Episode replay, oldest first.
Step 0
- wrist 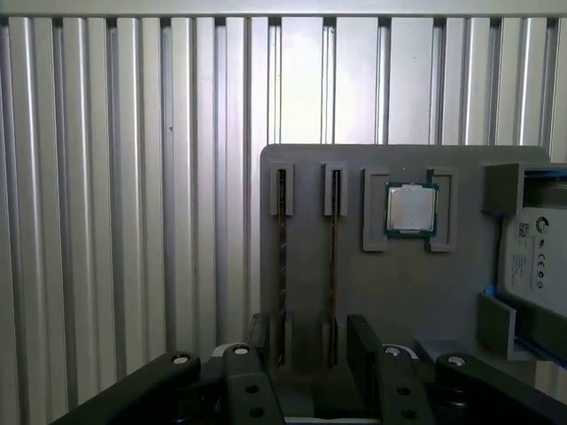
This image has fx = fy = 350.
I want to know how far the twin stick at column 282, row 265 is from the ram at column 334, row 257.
3.8 cm
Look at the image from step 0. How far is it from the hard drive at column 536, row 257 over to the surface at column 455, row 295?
6.2 cm
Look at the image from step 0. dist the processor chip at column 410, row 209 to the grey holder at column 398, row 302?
7.0 cm
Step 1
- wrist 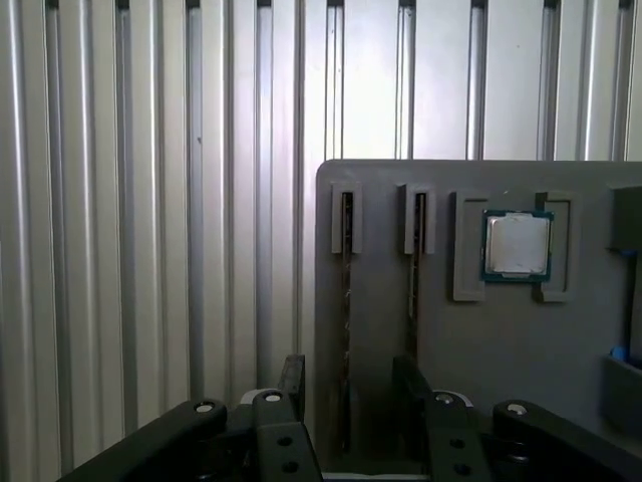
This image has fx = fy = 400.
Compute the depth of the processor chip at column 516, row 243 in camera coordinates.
20.3 cm
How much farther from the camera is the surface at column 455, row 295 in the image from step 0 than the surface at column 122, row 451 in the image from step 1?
17.0 cm
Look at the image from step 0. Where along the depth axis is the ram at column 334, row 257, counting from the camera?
24.6 cm
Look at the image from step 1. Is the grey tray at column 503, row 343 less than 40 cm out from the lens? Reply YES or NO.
YES
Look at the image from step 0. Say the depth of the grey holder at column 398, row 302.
25.6 cm
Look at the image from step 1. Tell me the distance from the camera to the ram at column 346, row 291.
21.7 cm
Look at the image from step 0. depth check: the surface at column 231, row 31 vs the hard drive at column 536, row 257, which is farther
The surface at column 231, row 31
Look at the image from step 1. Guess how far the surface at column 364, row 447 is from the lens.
22.5 cm
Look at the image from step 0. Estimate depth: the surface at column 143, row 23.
25.2 cm
